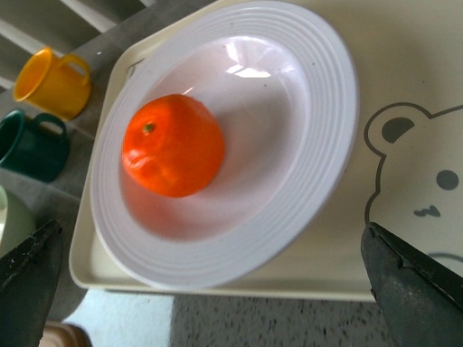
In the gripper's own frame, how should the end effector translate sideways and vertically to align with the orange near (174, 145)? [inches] Left 0.6 in / down 1.7 in.
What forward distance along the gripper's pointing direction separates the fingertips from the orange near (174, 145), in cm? Around 13.0 cm.
